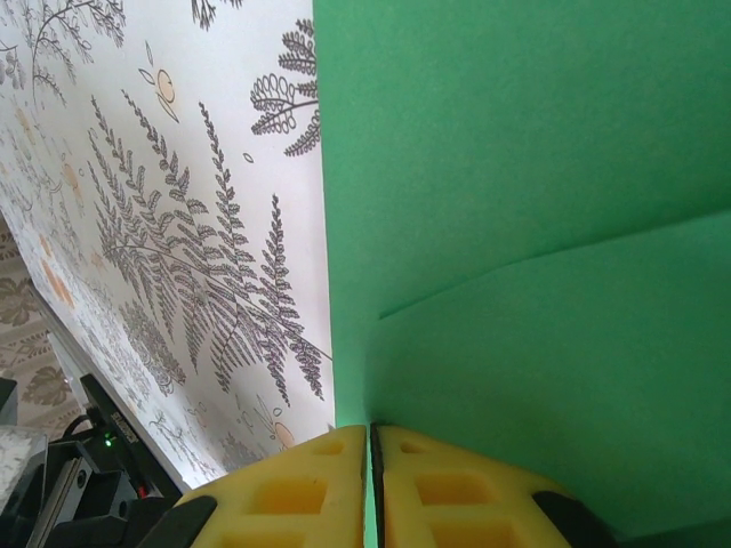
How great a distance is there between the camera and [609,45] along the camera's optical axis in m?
0.04

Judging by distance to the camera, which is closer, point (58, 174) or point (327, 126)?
point (327, 126)

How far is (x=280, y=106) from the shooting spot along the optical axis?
3.05 inches

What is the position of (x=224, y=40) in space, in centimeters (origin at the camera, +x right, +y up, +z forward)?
(-2.7, 4.3, 8.2)

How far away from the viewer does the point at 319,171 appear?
0.08m

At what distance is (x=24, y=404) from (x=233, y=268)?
687mm

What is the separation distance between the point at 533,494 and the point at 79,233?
24.7 cm

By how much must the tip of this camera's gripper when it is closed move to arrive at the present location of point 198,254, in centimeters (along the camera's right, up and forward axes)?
(-5.0, 4.1, 3.5)

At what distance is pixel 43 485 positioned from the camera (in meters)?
0.14

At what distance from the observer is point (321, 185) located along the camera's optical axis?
7.8 cm

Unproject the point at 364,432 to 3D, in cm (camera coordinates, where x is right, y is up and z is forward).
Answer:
(-0.1, -3.0, 8.5)

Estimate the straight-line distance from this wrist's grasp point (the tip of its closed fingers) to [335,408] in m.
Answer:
0.01

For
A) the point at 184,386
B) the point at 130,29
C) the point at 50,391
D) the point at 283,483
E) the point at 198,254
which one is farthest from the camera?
the point at 50,391

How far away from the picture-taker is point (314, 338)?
9.9 cm

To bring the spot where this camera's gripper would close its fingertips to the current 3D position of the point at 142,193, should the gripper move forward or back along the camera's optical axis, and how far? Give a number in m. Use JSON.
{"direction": "forward", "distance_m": 0.049}

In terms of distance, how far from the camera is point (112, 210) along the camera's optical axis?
17.3 cm

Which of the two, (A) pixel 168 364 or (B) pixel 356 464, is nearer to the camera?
(B) pixel 356 464

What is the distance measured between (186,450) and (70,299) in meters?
0.18

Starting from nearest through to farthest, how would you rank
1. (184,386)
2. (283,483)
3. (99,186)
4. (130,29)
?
(283,483) → (130,29) → (99,186) → (184,386)

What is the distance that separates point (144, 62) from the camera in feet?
0.35

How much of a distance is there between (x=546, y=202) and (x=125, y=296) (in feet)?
0.69

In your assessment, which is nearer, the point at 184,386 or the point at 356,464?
the point at 356,464

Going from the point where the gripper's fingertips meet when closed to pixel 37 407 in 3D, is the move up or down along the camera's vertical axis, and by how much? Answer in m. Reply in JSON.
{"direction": "down", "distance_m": 0.152}

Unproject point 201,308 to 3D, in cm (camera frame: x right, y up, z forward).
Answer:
(-5.3, -1.1, 14.2)

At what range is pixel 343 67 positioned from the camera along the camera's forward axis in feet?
0.21

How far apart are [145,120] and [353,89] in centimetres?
8.1

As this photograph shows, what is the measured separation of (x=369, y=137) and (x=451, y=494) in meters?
0.06
